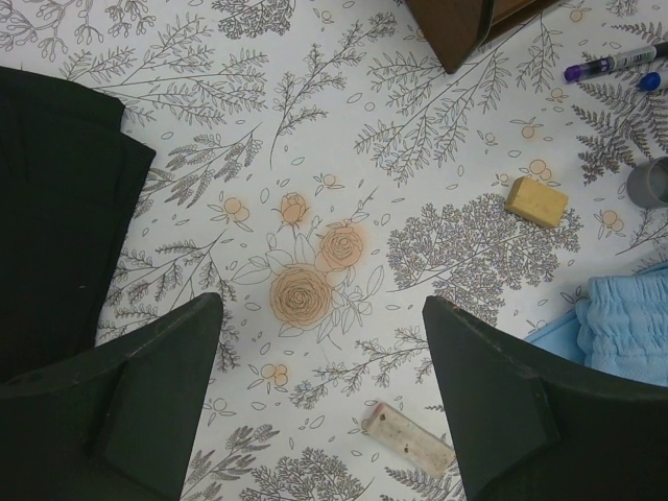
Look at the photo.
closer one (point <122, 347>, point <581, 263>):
point <122, 347>
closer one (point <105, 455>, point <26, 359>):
point <105, 455>
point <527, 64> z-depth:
27.3 cm
